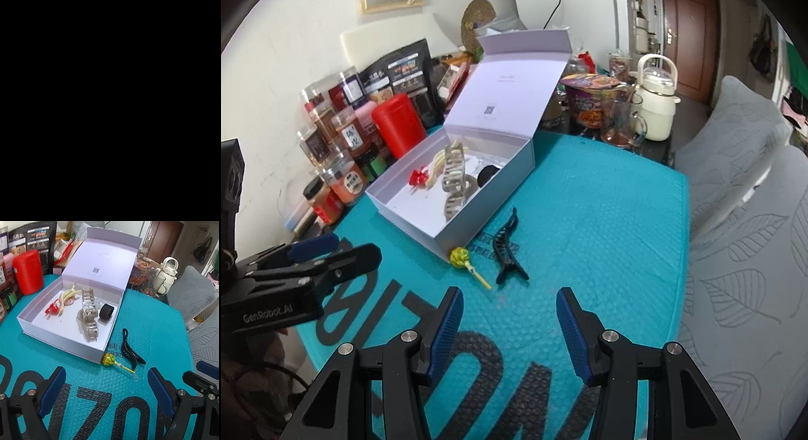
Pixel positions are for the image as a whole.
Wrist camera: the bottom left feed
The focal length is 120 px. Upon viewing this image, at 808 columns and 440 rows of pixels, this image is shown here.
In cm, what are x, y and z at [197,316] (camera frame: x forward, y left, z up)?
(166.1, -157.6, 26.4)

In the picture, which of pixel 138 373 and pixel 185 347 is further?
pixel 185 347

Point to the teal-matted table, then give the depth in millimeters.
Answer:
(154,324), 369 millimeters

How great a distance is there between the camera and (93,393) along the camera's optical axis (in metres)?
0.21

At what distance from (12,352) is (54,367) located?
12.3 centimetres

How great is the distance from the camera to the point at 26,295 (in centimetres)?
34.1

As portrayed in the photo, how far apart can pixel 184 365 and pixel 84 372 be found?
0.29 metres

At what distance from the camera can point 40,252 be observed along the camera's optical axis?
0.32 metres

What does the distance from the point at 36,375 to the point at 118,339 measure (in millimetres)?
219

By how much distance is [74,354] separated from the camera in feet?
0.82

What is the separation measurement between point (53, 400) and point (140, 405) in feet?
0.68

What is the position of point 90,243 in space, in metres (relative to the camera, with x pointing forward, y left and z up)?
(0.372, 0.072, 0.347)

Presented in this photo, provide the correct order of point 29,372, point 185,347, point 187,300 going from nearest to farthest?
point 29,372 → point 185,347 → point 187,300

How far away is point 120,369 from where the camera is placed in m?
0.26

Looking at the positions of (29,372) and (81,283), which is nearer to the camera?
(29,372)

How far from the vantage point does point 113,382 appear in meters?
0.23

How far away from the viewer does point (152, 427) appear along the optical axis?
0.588 feet

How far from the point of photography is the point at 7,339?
8.94 inches
